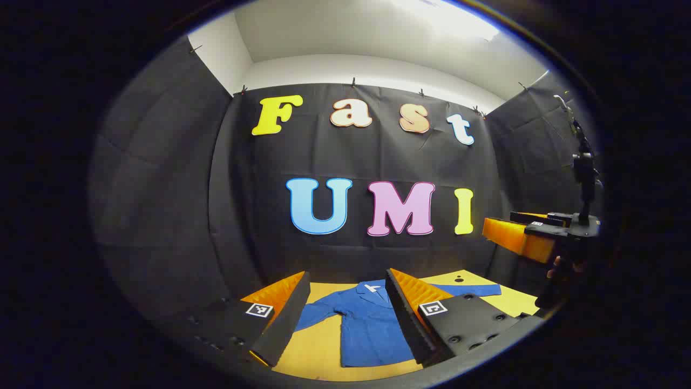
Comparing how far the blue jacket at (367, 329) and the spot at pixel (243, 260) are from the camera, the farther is the spot at pixel (243, 260).
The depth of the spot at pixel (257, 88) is 0.894m.
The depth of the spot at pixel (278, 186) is 0.844m.
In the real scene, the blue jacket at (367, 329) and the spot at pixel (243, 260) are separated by 0.756m, point to point.
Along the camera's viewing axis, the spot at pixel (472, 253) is 0.875m out.
